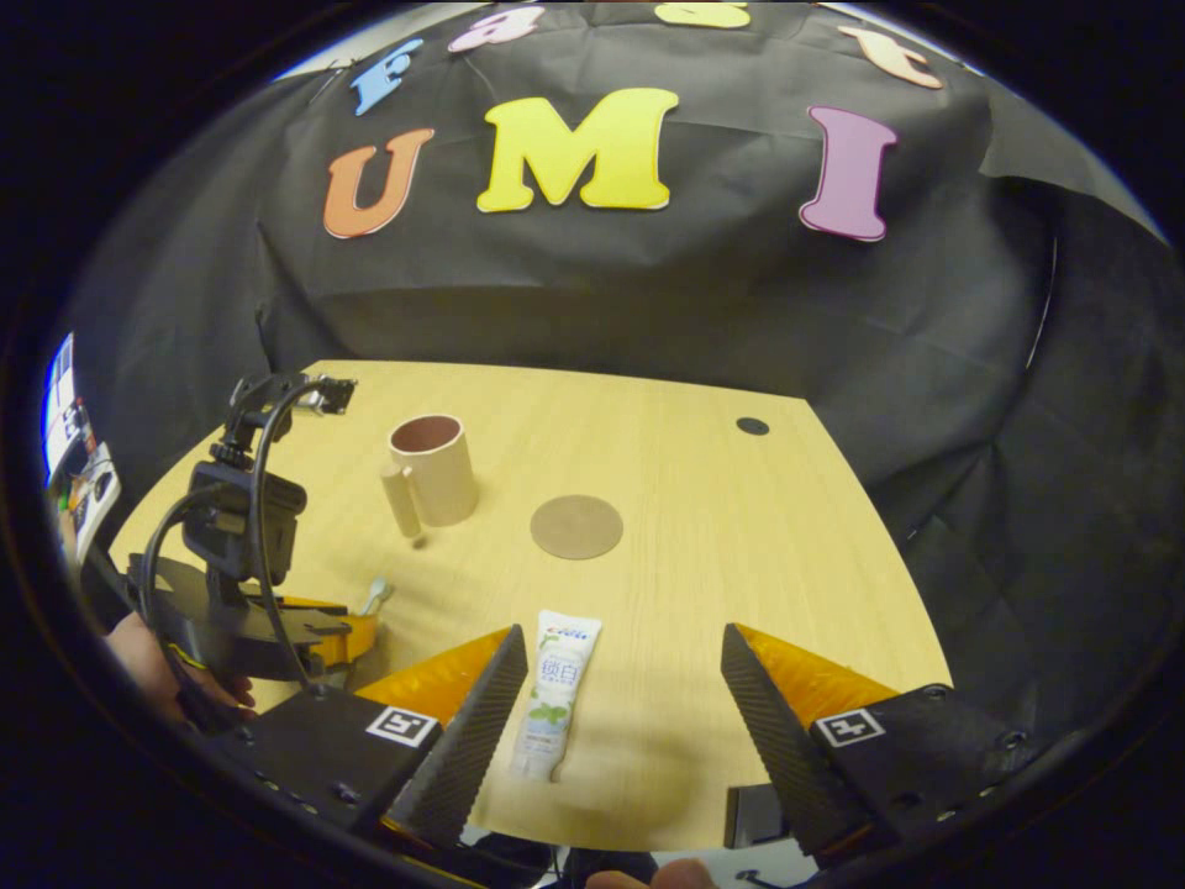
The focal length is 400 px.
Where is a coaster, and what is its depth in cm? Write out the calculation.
Location: (577, 526)
Endpoints: (531, 527), (622, 527)
Size in the image = 622 - 531 = 91 px
Actual size ~ 8.7 cm
Distance from the camera = focal length * actual size / size in the image = 400 * 8.7 / 91 = 38.2 cm
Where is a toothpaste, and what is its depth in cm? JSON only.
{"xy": [565, 634], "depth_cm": 25.9}
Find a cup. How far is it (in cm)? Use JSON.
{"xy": [428, 479], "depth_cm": 30.9}
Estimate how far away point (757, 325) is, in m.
0.63
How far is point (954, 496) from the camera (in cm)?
63.4
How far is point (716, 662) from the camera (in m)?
0.26
